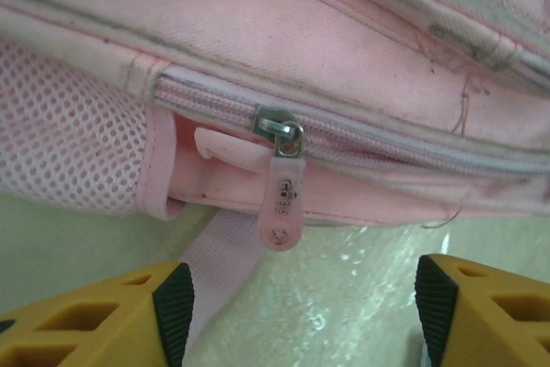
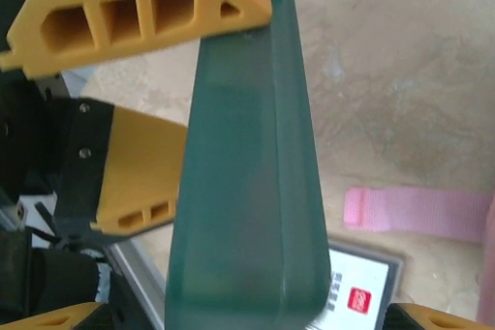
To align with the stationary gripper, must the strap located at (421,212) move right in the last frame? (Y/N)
N.
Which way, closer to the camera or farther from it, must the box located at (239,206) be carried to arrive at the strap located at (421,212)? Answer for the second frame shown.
farther
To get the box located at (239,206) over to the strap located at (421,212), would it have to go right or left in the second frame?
right
